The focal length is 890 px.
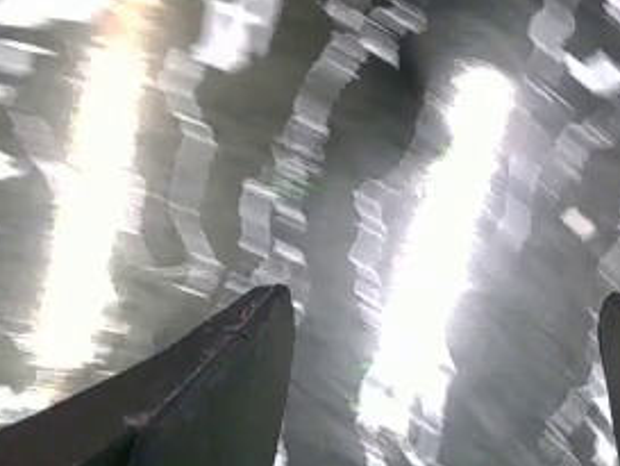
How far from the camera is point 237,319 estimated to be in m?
0.132

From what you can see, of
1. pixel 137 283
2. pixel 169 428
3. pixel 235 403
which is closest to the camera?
pixel 169 428

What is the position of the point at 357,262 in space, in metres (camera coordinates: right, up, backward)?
(0.016, -0.009, -0.281)

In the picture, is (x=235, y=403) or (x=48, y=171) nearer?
(x=235, y=403)

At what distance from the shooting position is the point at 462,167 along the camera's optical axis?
0.271 metres

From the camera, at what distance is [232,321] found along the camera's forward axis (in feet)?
0.430

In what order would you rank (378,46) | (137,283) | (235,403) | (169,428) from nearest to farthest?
(169,428) < (235,403) < (378,46) < (137,283)

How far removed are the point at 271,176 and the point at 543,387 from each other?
115 mm

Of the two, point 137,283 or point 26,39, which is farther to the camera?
point 137,283

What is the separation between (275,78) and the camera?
266mm

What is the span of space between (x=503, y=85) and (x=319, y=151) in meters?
0.059

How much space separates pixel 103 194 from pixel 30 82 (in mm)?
38

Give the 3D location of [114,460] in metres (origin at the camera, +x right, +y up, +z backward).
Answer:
(-0.017, -0.020, -0.083)

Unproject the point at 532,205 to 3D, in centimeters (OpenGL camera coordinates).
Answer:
(7.0, 0.9, -27.3)

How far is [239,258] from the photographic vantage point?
0.282 metres

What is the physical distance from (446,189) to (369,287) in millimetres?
40

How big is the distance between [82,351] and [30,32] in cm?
9.8

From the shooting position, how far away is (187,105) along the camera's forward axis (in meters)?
0.269

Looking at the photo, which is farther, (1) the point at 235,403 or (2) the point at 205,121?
(2) the point at 205,121

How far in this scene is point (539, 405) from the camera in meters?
0.294

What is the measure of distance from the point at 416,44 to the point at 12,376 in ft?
0.535

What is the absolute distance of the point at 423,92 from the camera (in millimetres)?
265

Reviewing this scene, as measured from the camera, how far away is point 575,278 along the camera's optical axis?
0.919ft
